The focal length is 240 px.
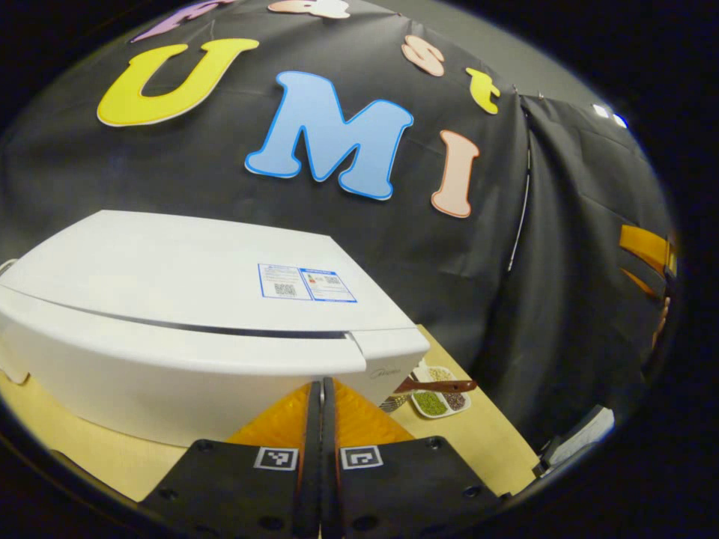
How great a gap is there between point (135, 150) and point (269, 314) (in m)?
0.472

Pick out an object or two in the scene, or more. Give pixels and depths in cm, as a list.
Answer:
- brown utensil [437,386]: 30.7 cm
- white microwave oven [174,322]: 11.5 cm

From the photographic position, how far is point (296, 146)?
1.427ft

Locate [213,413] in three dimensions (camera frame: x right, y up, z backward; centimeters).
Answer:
(-10.7, -13.0, -12.8)

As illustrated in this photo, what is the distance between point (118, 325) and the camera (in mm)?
86

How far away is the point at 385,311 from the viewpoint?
0.747ft

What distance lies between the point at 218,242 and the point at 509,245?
93.2 cm

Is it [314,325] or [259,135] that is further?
[259,135]

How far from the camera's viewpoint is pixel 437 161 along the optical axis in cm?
59.1

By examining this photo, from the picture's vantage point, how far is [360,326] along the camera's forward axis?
0.626 ft

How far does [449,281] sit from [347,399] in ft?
2.342

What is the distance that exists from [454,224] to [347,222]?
35.1 centimetres

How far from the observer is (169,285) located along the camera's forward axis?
0.142 m

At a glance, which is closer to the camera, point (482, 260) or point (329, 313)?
point (329, 313)

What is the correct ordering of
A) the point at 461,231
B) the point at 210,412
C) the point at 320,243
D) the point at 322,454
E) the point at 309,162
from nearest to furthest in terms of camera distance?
the point at 322,454 → the point at 210,412 → the point at 320,243 → the point at 309,162 → the point at 461,231

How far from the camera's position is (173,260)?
0.173 m

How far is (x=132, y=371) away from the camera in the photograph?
8.2 cm

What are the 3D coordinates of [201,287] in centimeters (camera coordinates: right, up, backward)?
(-12.4, -1.6, -15.9)
